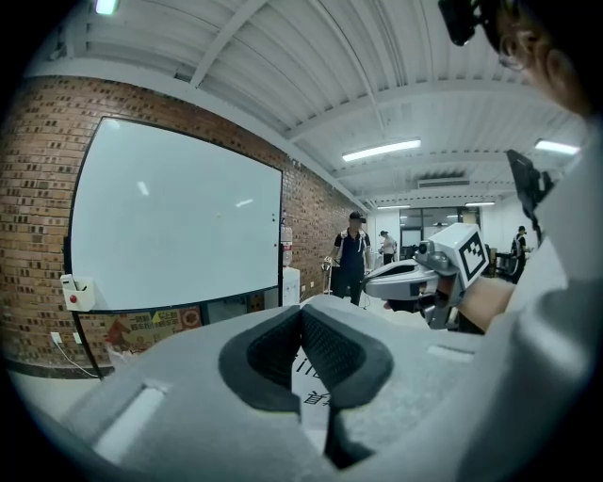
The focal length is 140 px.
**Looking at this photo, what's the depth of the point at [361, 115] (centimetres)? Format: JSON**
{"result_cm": 151.1}

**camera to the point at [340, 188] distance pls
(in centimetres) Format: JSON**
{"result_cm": 350.1}

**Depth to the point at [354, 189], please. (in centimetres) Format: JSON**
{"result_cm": 421.8}

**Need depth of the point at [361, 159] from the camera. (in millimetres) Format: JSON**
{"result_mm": 2669}

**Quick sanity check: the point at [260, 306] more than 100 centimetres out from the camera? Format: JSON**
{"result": true}

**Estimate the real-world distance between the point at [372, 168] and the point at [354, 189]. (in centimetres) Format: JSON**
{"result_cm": 147.6}

